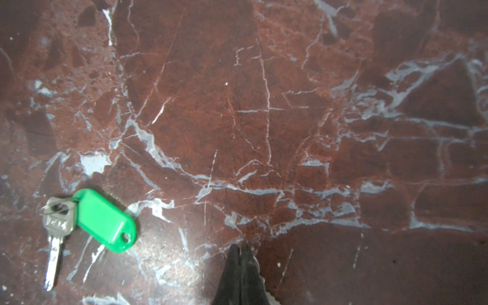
Along the viewing direction, how far away is the green-tagged key? 4.2 inches
will need to grip the green-tagged key, how wide is it 0.9 inches
Give the true size of the green-tagged key along its longest axis. 1.9 inches
